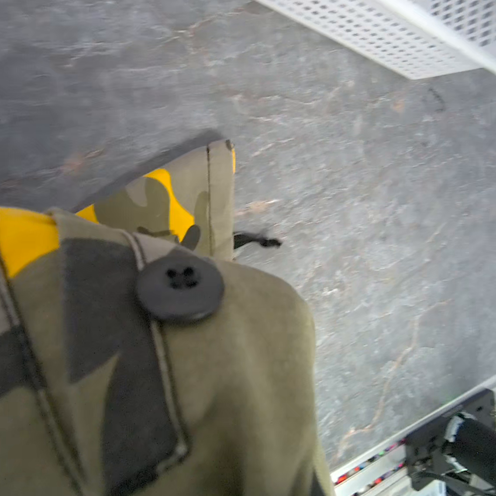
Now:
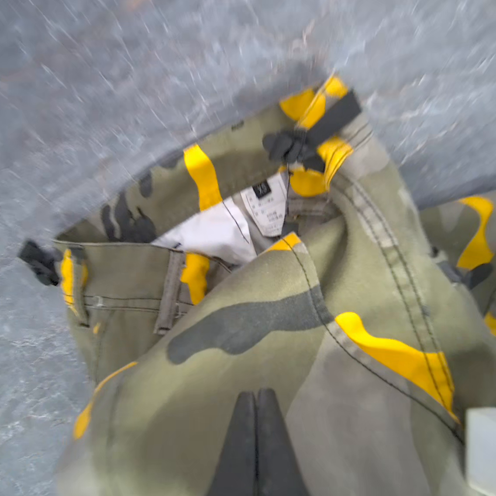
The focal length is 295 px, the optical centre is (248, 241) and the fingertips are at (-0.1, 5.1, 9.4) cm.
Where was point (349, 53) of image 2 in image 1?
[225, 57]
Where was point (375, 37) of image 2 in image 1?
[244, 53]
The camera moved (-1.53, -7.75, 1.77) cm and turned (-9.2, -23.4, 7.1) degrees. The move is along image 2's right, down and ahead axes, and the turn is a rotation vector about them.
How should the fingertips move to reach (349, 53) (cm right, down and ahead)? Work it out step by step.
Match in image 1: (225, 57)
Lens distortion: small
Corrected for the turn = (225, 57) rotated by (9.2, 23.4, -7.1) degrees = (323, -29)
Disparity in y = -29 - 53 = -82 px
Pixels from centre = -29 - 241 = -270 px
Depth = (focal length * move down - pixels from centre * move ahead) / disparity = (295 * (-7.75) - (-270) * 1.77) / (-82) = (-2286.25 - (-477.9)) / (-82) = -1808.35 / (-82) = 22.1 cm
Right of the camera ~ 7.6 cm
Down from the camera ~ -13.2 cm
Offset = (right, down, depth) - fingertips = (7.6, -13.2, 22.1) - (-0.1, 5.1, 9.4) = (7.7, -18.3, 12.7) cm
Would the fingertips close on that exact spot? no
